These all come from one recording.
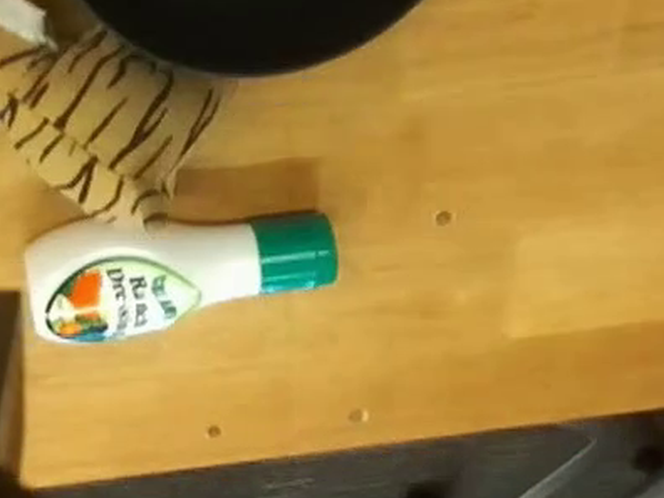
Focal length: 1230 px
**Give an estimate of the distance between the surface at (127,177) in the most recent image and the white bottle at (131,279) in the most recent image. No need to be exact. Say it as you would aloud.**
Ninety-three millimetres

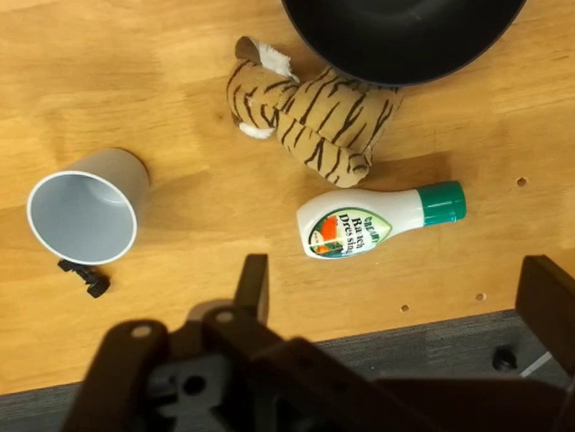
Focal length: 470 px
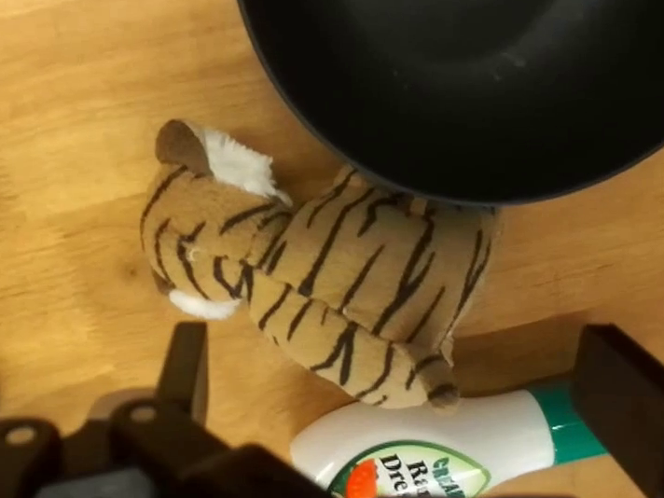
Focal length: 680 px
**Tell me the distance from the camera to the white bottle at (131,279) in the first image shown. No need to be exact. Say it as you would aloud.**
Five hundred sixty-one millimetres

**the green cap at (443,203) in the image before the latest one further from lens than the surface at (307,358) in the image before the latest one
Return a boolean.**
True

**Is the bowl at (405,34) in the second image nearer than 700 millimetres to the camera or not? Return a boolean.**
True

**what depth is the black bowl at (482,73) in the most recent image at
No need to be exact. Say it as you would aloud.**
Two hundred seventy-five millimetres

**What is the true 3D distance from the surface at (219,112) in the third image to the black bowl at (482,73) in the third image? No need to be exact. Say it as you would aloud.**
One hundred four millimetres

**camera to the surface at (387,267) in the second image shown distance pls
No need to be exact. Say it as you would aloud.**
Four hundred seventy-nine millimetres

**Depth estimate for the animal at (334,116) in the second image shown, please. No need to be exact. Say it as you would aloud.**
Three hundred twenty-four millimetres

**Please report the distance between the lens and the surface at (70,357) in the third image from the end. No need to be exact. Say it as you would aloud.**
Six hundred thirty-seven millimetres

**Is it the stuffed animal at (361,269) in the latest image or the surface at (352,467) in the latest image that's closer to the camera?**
The stuffed animal at (361,269) in the latest image

